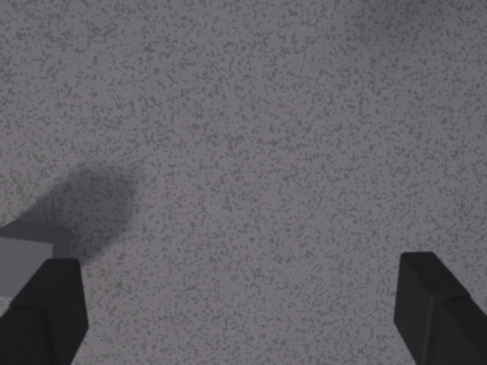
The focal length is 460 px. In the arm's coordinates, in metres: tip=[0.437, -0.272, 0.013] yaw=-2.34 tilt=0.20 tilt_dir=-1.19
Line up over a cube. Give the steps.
Cube: at (28, 252)
Spot straight below the gripper: (224, 218)
Gap right in the picture ≈ -0.064 m
Gap up in the picture ≈ -0.005 m
Picture right, in the arm's axes = (cos(yaw), sin(yaw)) = (cos(-2.34), sin(-2.34)) = (-0.696, -0.718)
Picture up, in the arm's axes = (-sin(yaw), cos(yaw)) = (0.718, -0.696)
Move = gap right * picture right + gap up * picture up = -0.064 * (-0.696, -0.718) + (-0.005) * (0.718, -0.696) = (0.041, 0.049) m
Target = tip + move = (0.437, -0.272) + (0.041, 0.049) = (0.478, -0.223) m
Length of the move = sqrt(0.041^2 + 0.049^2) = 0.064 m
Already lined up (within 0.02 m)? 0.064 >= 0.02, so no
